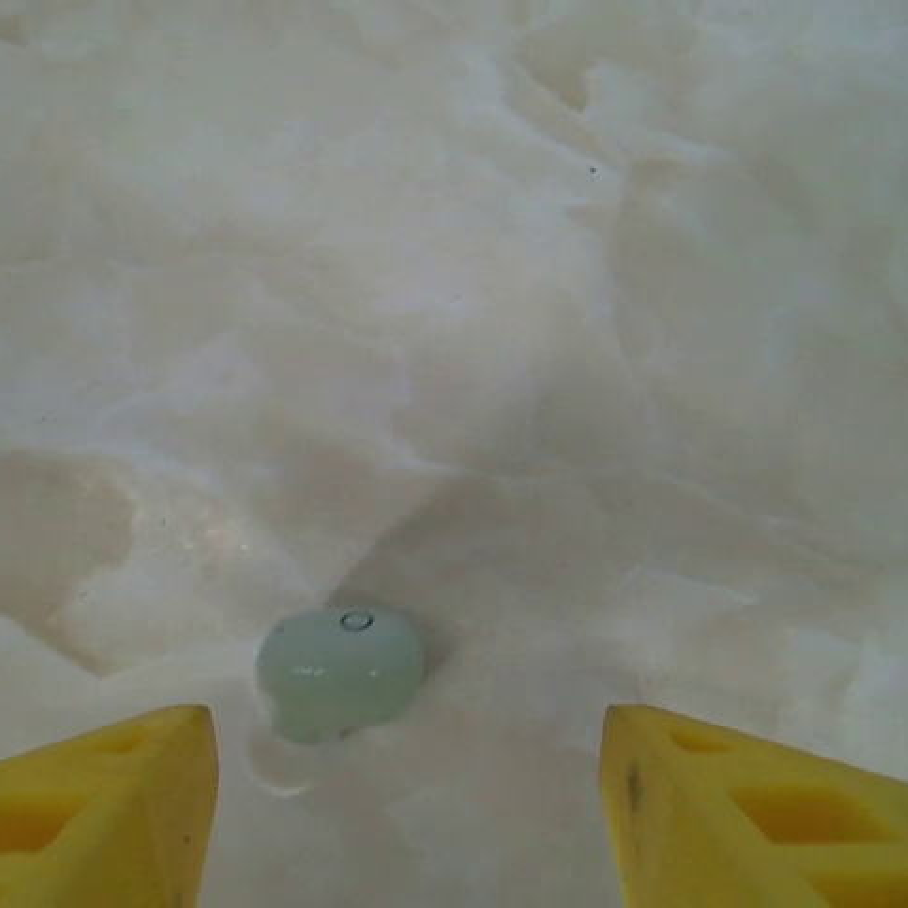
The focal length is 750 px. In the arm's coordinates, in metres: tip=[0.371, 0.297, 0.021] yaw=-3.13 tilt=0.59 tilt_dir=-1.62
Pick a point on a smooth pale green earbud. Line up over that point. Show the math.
Smooth pale green earbud: pixel (339, 666)
Where the gripper would land: (406, 724)
Gap right in the picture ≈ -0.009 m
Gap up in the picture ≈ 0.009 m
Picture right, in the arm's axes = (cos(yaw), sin(yaw)) = (cos(-3.13), sin(-3.13)) = (-1.000, -0.012)
Picture up, in the arm's axes = (-sin(yaw), cos(yaw)) = (0.012, -1.000)
Move = gap right · picture right + gap up · picture up = -0.009 · (-1.000, -0.012) + 0.009 · (0.012, -1.000) = (0.009, -0.009) m
New position = tip + move = (0.371, 0.297) + (0.009, -0.009) = (0.380, 0.288) m
Length of the move = √(0.009² + (-0.009)²) = 0.013 m
Lined up to begin with (within 0.02 m)? 0.013 < 0.02, so yes
